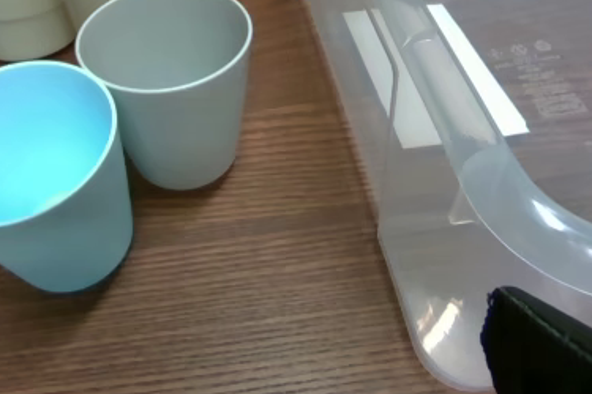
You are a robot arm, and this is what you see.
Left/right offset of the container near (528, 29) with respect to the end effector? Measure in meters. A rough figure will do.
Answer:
0.19 meters right
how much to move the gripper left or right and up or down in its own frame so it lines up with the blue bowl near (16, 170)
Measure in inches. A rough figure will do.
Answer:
4 inches left, then 2 inches down
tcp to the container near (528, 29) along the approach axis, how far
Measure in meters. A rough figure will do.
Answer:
About 0.26 meters
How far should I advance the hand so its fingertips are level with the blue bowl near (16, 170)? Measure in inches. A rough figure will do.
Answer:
About 5 inches
